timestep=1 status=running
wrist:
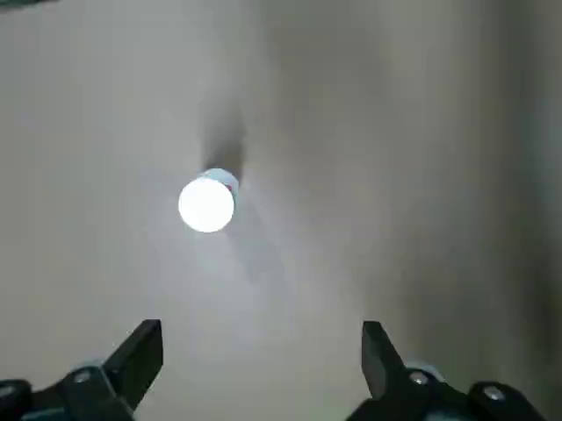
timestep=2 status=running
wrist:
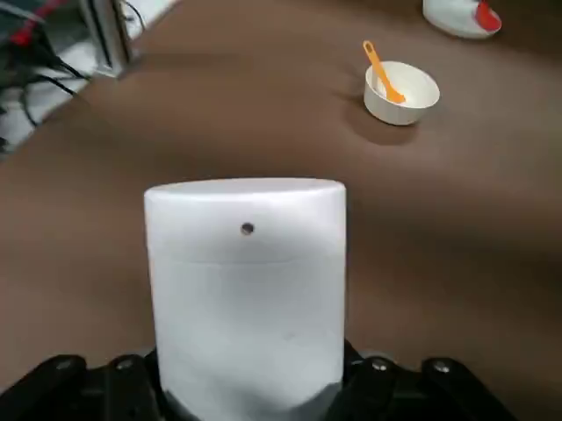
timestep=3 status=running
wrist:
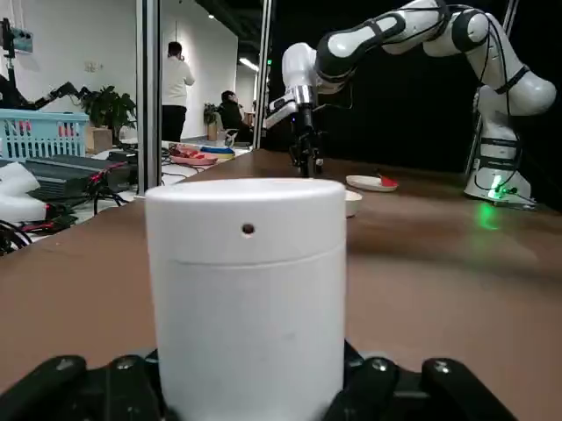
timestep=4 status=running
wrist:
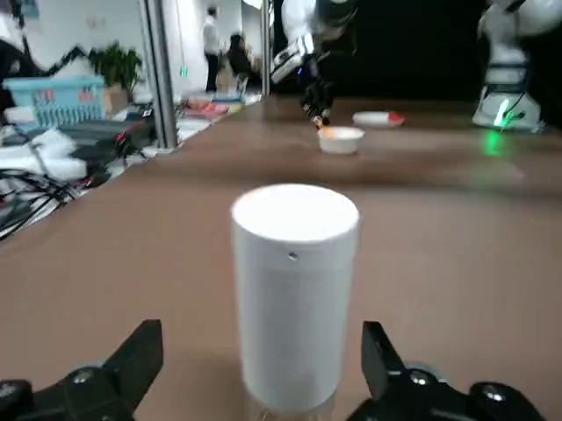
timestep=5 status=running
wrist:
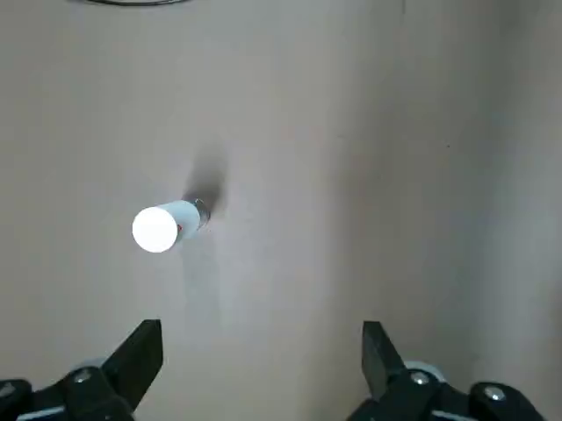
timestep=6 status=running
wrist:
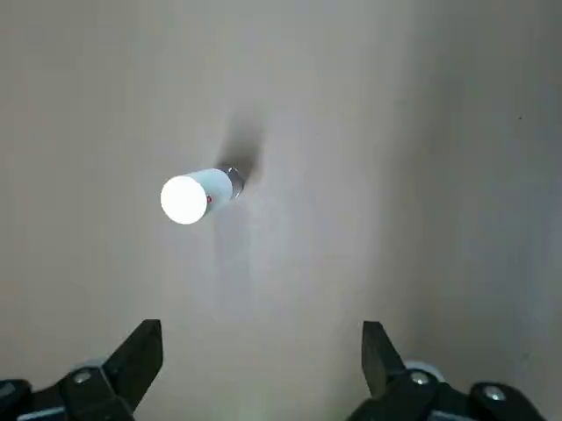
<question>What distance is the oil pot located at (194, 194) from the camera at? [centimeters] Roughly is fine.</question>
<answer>41</answer>
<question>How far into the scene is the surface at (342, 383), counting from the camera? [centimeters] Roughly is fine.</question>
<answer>63</answer>
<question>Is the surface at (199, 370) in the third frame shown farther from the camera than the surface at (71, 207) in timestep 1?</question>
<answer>no</answer>
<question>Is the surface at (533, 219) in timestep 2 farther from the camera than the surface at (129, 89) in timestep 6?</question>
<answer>no</answer>
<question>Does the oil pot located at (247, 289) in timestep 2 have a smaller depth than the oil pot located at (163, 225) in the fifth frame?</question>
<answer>yes</answer>
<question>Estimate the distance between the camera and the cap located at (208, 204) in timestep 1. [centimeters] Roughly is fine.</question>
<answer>37</answer>
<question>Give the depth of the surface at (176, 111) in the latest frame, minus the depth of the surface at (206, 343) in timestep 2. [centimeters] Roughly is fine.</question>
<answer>48</answer>
